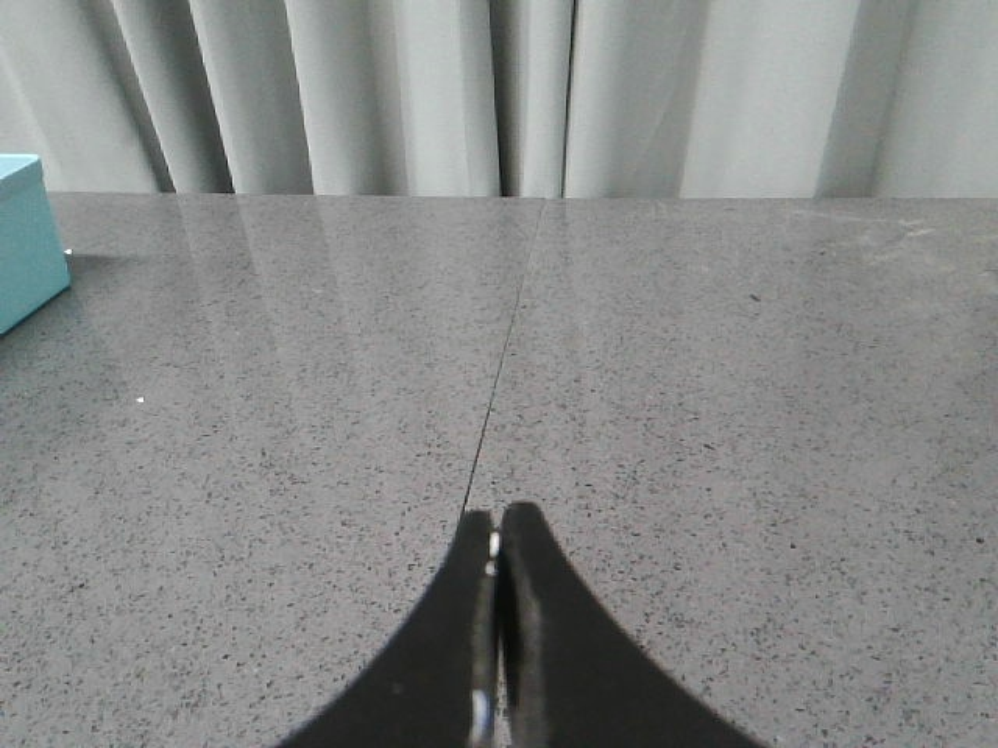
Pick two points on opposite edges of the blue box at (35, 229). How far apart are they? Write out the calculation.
Physical size ~ 11.0 cm
Edge pixels: (35, 156), (35, 309)
Size in the image = 309 - 156 = 153 px
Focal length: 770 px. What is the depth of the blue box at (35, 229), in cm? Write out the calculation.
Distance from the camera = focal length * physical size / size in the image = 770 * 11.0 / 153 = 55.4 cm
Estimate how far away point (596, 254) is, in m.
0.614
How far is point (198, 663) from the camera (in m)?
0.314
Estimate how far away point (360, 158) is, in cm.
75.0
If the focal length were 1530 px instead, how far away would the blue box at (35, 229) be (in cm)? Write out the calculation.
Distance from the camera = focal length * physical size / size in the image = 1530 * 11.0 / 153 = 110.0 cm
